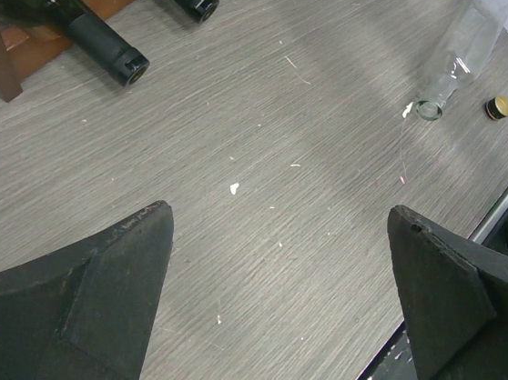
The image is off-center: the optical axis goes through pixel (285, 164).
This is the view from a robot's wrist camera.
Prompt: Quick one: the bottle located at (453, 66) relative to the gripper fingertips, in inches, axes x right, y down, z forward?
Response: 7.5, -5.0, 11.3

